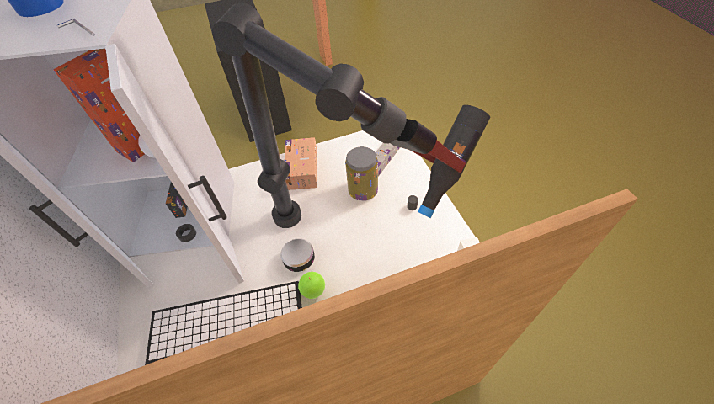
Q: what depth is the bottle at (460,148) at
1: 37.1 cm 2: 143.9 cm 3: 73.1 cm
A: 3
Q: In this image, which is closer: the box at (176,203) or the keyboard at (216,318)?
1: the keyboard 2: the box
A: 1
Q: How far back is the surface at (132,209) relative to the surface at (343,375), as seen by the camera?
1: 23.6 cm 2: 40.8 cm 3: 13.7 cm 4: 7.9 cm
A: 2
